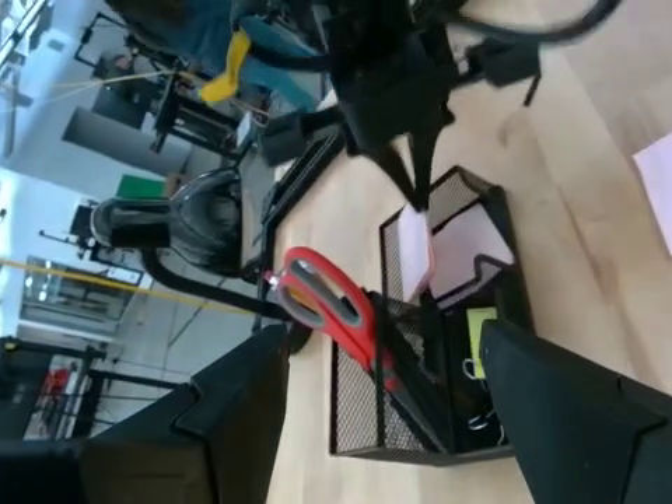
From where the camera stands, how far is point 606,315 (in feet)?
0.869

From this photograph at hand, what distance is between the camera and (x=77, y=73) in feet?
14.022

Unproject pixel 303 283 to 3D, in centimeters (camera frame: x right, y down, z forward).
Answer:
(-2.2, 2.1, 30.1)

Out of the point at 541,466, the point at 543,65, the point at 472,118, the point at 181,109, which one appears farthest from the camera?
the point at 181,109

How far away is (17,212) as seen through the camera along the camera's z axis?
434.9 cm

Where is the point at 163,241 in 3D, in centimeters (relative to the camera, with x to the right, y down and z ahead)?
(-18.1, -1.1, 47.5)

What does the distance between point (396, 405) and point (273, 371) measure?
224 mm

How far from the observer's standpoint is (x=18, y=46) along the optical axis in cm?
404.5

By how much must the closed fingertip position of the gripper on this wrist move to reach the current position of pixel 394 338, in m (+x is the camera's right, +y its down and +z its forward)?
(0.029, 0.039, 0.199)

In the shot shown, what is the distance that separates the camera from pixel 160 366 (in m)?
4.356

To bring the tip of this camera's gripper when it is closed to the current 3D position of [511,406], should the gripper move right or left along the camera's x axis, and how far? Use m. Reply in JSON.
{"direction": "right", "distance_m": 0.024}

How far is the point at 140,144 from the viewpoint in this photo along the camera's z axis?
4.632m

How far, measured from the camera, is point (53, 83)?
4.231m

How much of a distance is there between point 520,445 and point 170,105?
440.5cm

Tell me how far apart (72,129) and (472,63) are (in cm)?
499.3

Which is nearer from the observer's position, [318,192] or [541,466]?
[541,466]

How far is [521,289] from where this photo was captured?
0.322 m

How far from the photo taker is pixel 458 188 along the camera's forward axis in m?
0.374

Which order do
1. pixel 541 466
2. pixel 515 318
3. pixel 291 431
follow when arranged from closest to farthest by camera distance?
pixel 541 466 < pixel 515 318 < pixel 291 431

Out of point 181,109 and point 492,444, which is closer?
point 492,444

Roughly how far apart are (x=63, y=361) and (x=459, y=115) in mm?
2659

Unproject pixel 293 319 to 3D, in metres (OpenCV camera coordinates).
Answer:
(-0.055, 0.088, 0.585)

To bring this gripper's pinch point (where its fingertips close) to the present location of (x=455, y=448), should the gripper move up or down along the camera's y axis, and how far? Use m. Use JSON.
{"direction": "down", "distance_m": 0.103}

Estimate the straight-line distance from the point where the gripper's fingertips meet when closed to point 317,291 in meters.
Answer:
0.194

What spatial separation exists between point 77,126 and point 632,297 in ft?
16.612

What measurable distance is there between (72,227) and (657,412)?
522.0 cm

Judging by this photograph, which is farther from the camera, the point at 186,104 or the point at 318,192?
the point at 186,104
